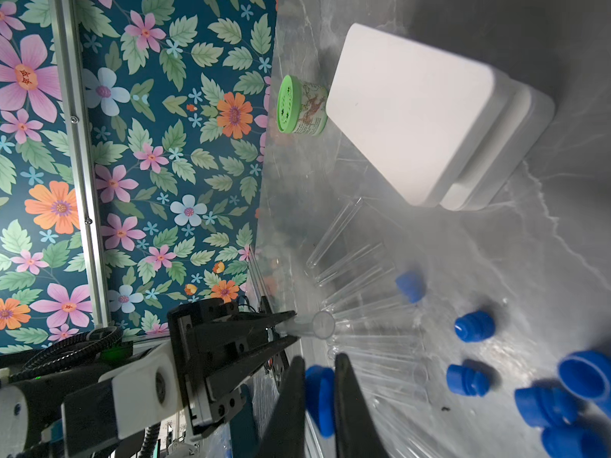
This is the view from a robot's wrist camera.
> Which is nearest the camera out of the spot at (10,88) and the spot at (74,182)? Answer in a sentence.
Of the spot at (74,182) and the spot at (10,88), the one nearer the lens is the spot at (10,88).
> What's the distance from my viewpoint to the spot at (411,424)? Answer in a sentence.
Looking through the camera, the spot at (411,424) is about 20.7 cm away.
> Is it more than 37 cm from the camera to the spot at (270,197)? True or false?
true
